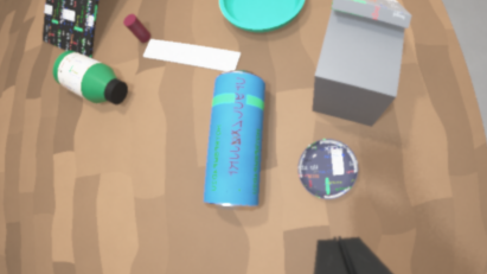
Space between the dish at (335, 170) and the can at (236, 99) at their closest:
3.8cm
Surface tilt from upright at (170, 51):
90 degrees
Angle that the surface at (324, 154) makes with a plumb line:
89 degrees
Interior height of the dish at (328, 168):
0.8cm
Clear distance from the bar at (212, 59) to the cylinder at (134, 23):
0.5cm
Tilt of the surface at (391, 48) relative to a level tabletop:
0 degrees
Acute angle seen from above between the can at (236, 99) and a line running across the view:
86 degrees
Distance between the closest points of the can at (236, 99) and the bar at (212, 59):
1.9cm
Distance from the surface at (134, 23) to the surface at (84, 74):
8.9cm
